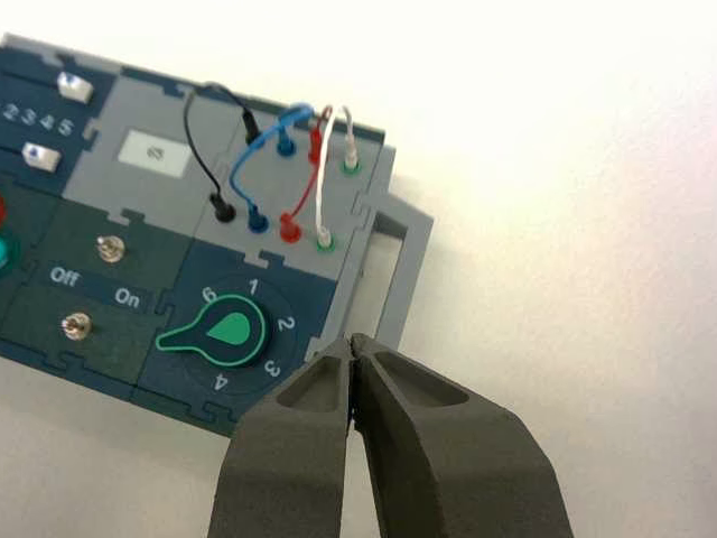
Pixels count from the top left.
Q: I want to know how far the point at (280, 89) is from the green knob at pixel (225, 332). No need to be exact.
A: 26 centimetres
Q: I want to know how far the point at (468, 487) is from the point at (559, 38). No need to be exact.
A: 49 centimetres
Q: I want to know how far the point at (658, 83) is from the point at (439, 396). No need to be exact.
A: 47 centimetres
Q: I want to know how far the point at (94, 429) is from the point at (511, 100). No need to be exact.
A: 45 centimetres
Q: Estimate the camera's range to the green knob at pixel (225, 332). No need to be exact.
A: 27 centimetres
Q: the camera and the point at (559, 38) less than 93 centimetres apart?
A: yes
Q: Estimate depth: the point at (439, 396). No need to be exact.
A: 9 centimetres
